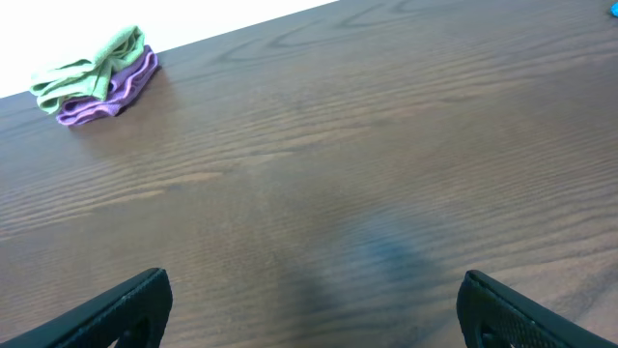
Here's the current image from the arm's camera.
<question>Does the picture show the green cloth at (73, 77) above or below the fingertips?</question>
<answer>Above.</answer>
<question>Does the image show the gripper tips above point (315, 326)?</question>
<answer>Yes.</answer>
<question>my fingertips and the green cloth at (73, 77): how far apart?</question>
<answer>About 16.9 inches.</answer>
